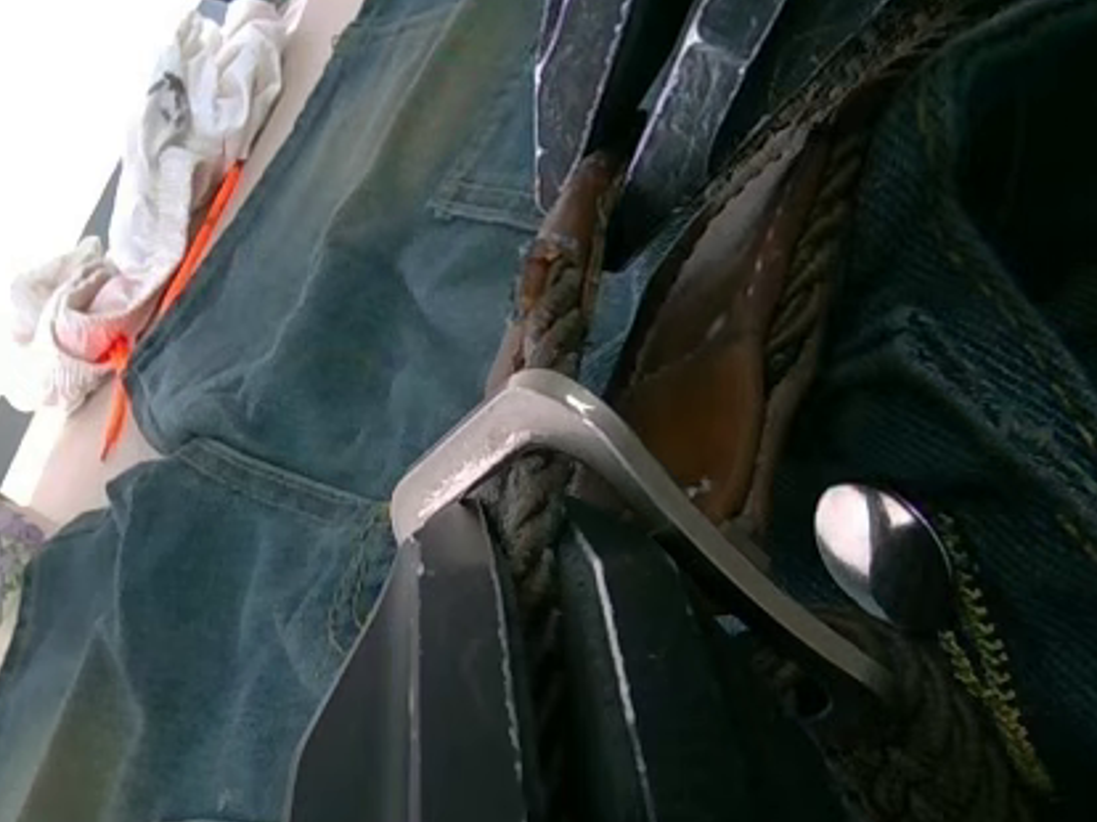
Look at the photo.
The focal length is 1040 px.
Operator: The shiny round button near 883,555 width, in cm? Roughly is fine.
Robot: approximately 1 centimeter
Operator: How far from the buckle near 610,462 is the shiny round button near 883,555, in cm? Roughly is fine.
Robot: approximately 3 centimeters
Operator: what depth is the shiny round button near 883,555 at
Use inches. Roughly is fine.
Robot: approximately 4 inches
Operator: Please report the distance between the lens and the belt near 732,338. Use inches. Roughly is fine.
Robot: approximately 4 inches
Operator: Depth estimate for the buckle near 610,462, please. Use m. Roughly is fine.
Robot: approximately 0.09 meters
